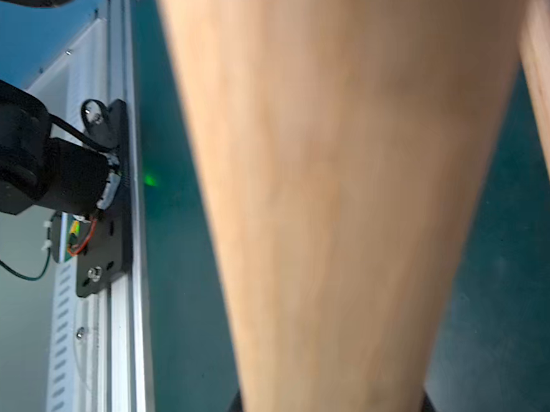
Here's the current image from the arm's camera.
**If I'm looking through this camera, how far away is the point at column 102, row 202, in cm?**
That's 45 cm.

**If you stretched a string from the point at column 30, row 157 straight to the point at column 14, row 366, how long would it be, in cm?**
They're about 24 cm apart.

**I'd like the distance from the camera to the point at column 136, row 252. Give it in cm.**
About 42 cm.

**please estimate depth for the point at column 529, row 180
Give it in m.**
0.22 m from the camera.

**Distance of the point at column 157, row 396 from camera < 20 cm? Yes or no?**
No

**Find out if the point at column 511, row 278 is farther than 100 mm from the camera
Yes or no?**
Yes

